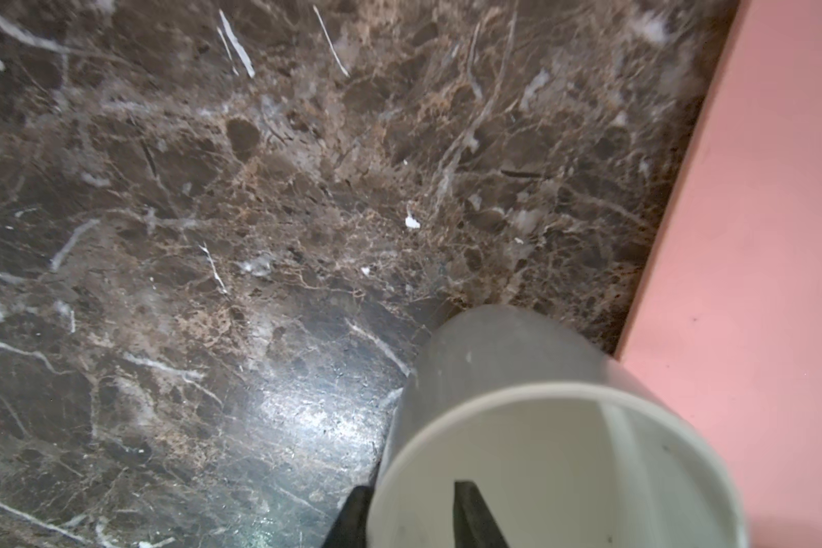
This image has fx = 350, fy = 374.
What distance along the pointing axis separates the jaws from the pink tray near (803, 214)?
approximately 78 mm

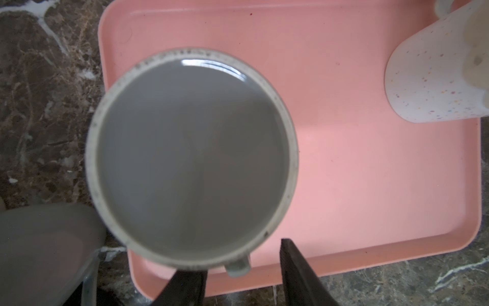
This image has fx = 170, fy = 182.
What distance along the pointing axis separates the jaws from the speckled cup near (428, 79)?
approximately 94 mm

